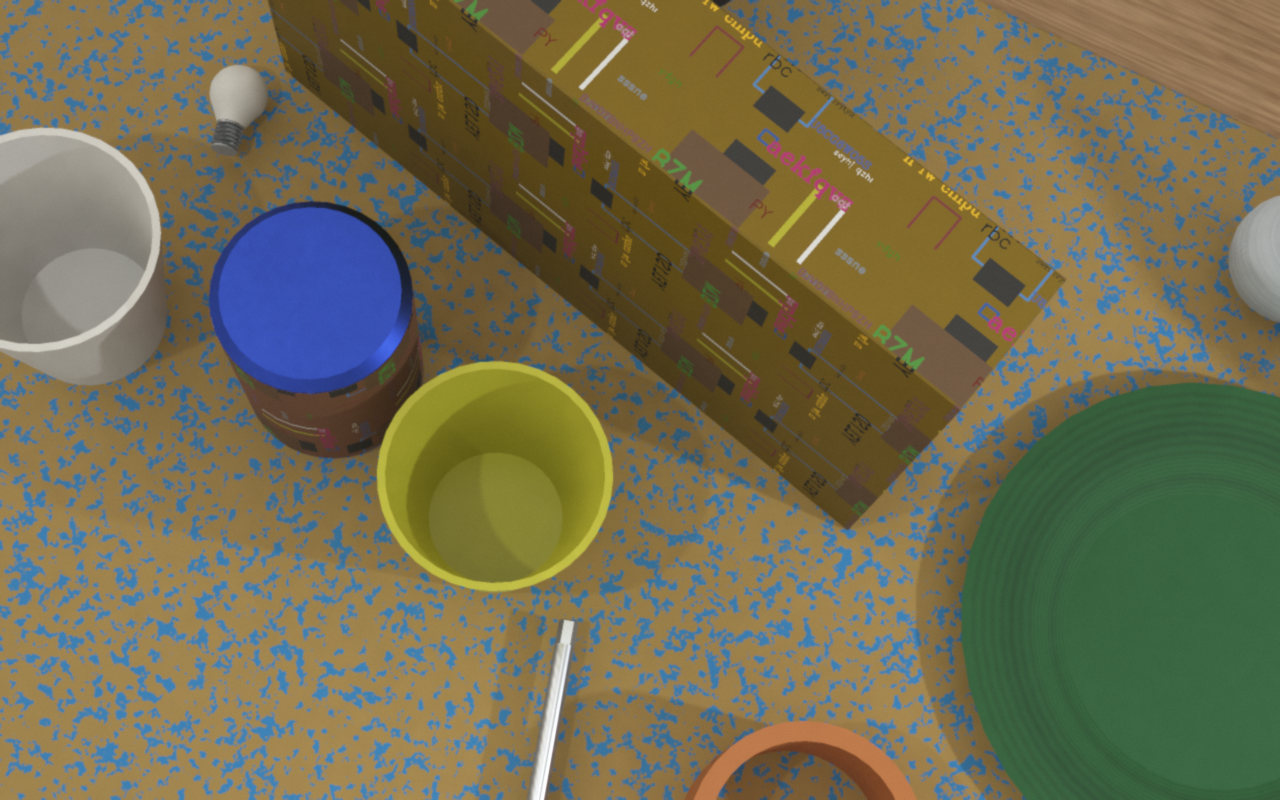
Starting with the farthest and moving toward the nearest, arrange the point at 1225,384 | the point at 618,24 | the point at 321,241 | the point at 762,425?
the point at 1225,384 → the point at 762,425 → the point at 321,241 → the point at 618,24

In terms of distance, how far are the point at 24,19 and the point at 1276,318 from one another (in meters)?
0.558

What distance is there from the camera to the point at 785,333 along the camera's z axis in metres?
0.642

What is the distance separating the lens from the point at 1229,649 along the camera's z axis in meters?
0.773

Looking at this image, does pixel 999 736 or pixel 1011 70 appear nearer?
pixel 999 736

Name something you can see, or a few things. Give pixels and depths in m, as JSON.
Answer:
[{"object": "can", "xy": [319, 326], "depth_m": 0.670}]

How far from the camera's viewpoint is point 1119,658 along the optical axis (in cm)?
76.8

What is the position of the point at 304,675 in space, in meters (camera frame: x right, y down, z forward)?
(-0.135, 0.111, 0.746)

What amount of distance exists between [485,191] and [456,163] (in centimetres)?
1.6

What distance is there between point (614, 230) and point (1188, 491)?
286 mm

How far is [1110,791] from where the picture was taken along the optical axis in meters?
0.747

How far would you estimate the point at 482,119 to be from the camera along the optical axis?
2.241ft

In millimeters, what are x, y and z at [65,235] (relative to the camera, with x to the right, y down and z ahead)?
(-239, -68, 768)

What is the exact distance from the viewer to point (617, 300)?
0.744 m

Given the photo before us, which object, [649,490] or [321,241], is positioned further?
[649,490]

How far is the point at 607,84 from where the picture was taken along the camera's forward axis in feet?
1.992

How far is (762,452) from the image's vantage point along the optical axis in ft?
2.535

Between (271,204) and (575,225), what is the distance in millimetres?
163
